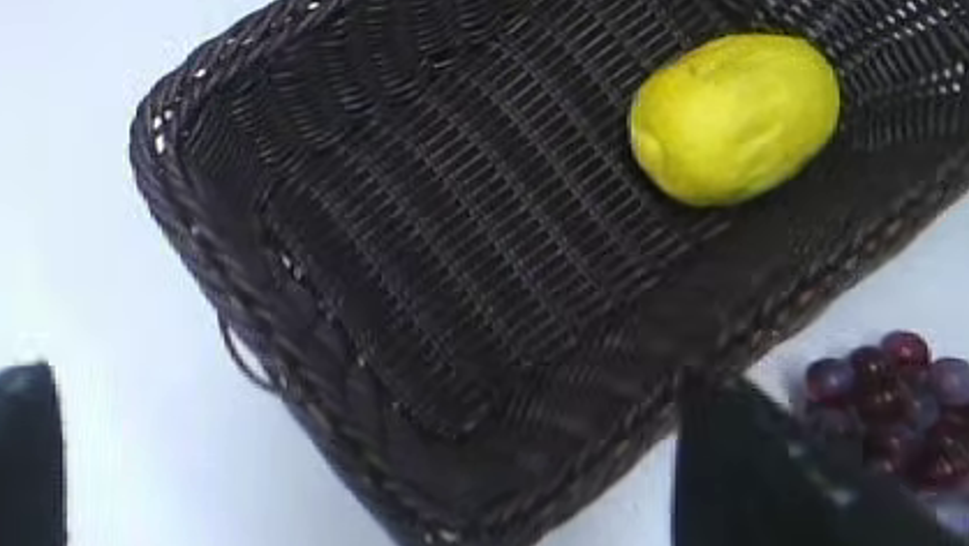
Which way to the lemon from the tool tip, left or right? right
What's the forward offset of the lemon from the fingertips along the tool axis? 13.3 inches
